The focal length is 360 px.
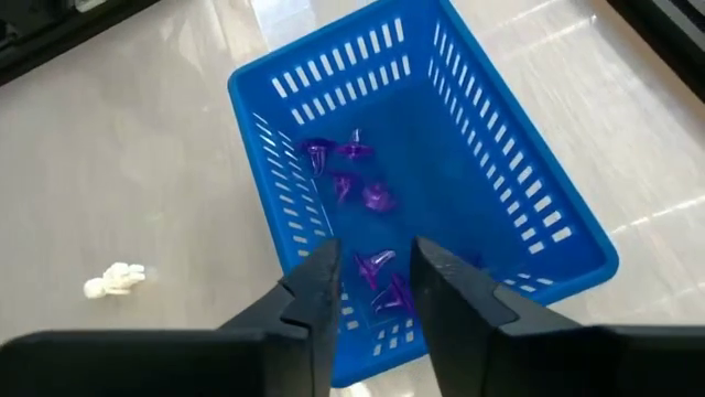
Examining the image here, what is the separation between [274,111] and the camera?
0.201 m

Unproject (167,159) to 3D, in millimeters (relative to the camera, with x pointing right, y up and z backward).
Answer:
(-127, 26, -249)

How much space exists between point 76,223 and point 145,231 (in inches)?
2.36

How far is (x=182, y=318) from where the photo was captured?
21.0cm

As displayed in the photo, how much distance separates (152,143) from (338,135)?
140 mm

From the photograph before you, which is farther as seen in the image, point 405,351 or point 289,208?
point 289,208

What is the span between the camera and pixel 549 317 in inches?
2.48

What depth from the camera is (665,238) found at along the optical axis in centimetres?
16.9

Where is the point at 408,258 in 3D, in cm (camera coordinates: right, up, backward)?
(3.0, -3.3, -18.9)

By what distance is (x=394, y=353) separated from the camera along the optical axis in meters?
0.130

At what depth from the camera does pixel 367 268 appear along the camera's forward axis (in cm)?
19.2

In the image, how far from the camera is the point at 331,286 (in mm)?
75

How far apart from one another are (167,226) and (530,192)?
21.2cm

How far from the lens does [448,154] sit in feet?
0.657

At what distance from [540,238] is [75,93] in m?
0.353

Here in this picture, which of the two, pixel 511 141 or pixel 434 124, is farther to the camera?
pixel 434 124

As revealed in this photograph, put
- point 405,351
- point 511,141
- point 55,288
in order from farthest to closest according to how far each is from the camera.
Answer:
point 55,288
point 511,141
point 405,351
